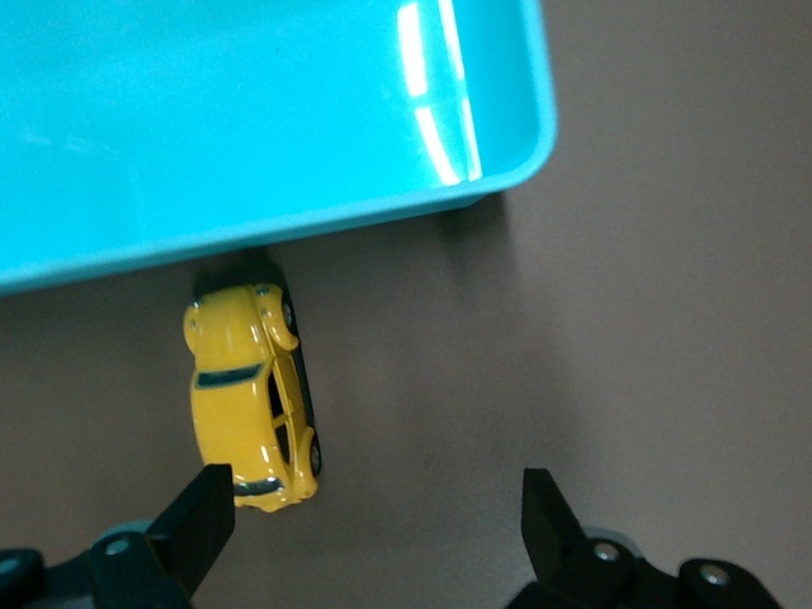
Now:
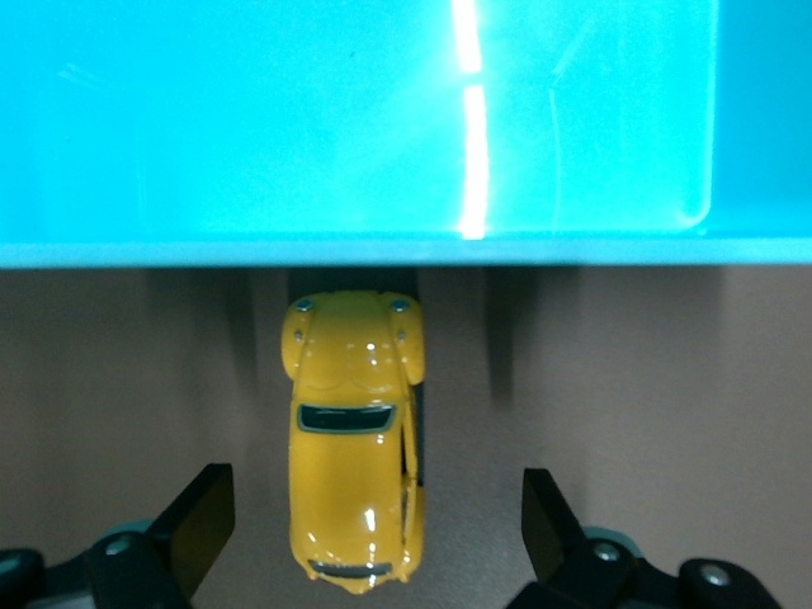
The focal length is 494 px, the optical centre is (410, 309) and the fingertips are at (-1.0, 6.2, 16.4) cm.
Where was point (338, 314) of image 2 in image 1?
[218, 304]
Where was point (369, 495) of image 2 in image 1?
[248, 428]
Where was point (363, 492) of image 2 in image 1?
[243, 427]
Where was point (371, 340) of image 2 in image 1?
[242, 320]
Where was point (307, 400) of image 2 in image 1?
[202, 368]
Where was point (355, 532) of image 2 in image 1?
[242, 457]
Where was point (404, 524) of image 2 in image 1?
[284, 448]
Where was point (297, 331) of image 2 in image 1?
[192, 322]
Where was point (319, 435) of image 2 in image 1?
[208, 391]
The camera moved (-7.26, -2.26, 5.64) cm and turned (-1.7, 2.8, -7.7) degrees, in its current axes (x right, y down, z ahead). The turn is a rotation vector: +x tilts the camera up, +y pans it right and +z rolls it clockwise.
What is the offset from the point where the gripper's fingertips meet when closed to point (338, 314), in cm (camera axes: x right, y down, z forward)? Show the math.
Same point in image 1: (218, 304)
Lens distortion: small
Corrected for the turn = (218, 304) rotated by (1.7, -2.8, 7.7) degrees = (193, 261)
Disparity in x = 193 - 338 = -145 px
Pixels from centre = 193 - 410 = -217 px
Depth = (focal length · move right - pixels from centre · move ahead) / disparity = (494 · (-7.26) - (-217) · 5.64) / (-145) = (-3586.44 - (-1223.88)) / (-145) = -2362.56 / (-145) = 16.3 cm
Right of the camera = (x - centre x) · depth / focal length = (338 - 410) · 16.3 / 494 = -2.4 cm
Down from the camera = (y - centre y) · depth / focal length = (314 - 309) · 16.3 / 494 = 0.2 cm
From the fingertips = (right, down, depth) - fingertips = (-2.4, 0.2, 16.3) - (-1.0, 6.2, 16.4) = (-1.4, -6.0, -0.1) cm
If I closed now, would that point be between the fingertips? no
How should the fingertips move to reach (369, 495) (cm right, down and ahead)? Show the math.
Same point in image 1: (248, 428)
Lens distortion: small
Corrected for the turn = (248, 428) rotated by (1.7, -2.8, 7.7) degrees = (208, 390)
Disparity in x = 208 - 369 = -161 px
Pixels from centre = 208 - 410 = -202 px
Depth = (focal length · move right - pixels from centre · move ahead) / disparity = (494 · (-7.26) - (-202) · 5.64) / (-161) = (-3586.44 - (-1139.28)) / (-161) = -2447.16 / (-161) = 15.2 cm
Right of the camera = (x - centre x) · depth / focal length = (369 - 410) · 15.2 / 494 = -1.3 cm
Down from the camera = (y - centre y) · depth / focal length = (495 - 309) · 15.2 / 494 = 5.7 cm
From the fingertips = (right, down, depth) - fingertips = (-1.3, 5.7, 15.2) - (-1.0, 6.2, 16.4) = (-0.3, -0.5, -1.2) cm
If I closed now, would that point be between the fingertips? yes
